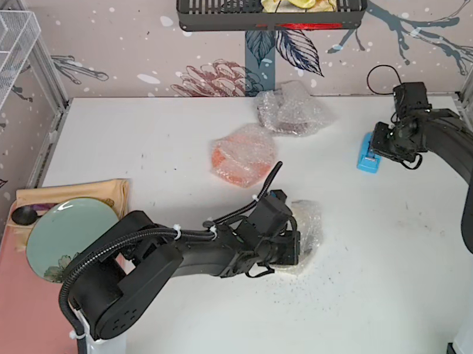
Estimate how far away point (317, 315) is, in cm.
85.2
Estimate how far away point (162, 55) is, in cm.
116.7
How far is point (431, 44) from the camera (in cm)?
114.8
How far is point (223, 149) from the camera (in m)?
1.040
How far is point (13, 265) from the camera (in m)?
0.913
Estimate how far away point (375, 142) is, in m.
0.934
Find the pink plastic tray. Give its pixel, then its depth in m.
(9, 339), 0.815 m
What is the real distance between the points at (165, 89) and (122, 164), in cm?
27.6
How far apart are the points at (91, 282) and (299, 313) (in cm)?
49.7
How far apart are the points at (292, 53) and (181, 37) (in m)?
0.305
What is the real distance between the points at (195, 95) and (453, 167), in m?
0.778
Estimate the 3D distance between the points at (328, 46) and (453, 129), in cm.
51.6
